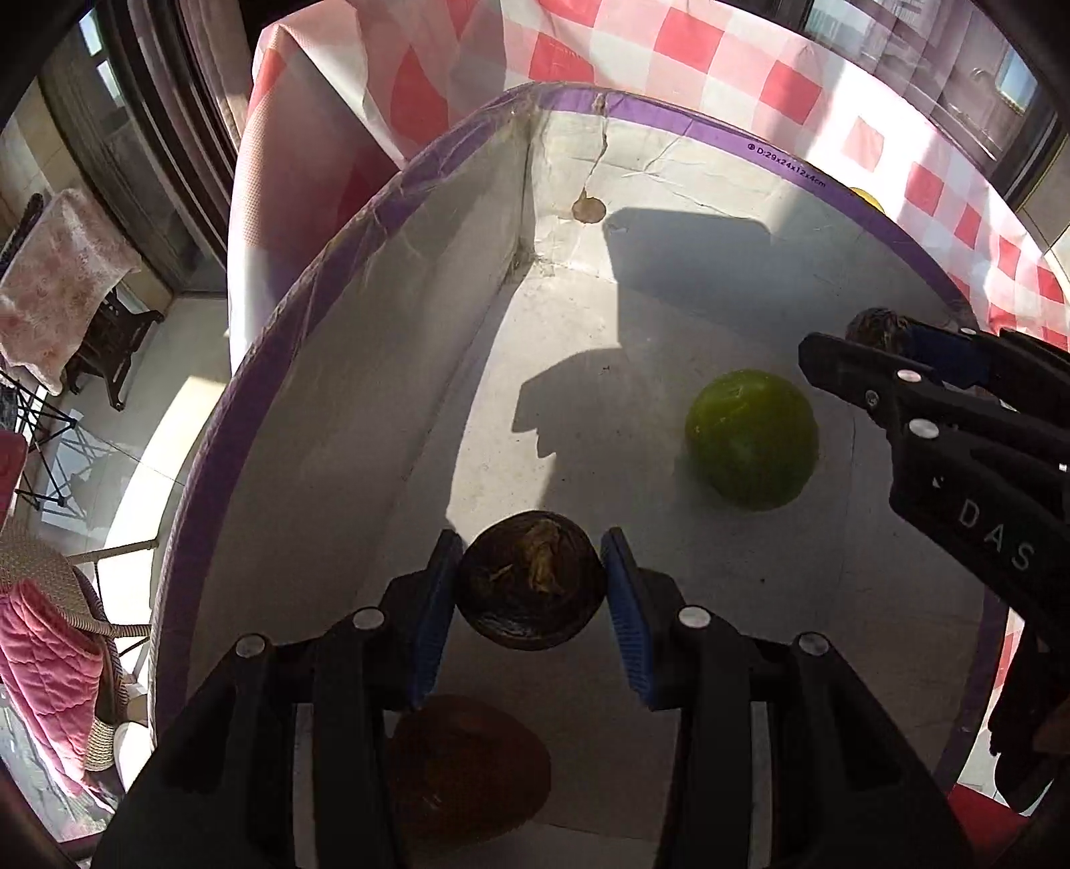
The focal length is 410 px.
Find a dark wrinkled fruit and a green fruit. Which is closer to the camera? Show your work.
Dark wrinkled fruit: at (531, 589), depth ~ 9.8 cm
Green fruit: at (752, 448), depth ~ 14.7 cm
Depths: 9.8 < 14.7
Closer: dark wrinkled fruit
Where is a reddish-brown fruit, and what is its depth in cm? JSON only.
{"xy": [467, 775], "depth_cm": 10.1}
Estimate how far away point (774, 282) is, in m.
0.184
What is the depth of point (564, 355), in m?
0.214
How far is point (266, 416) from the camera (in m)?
0.089
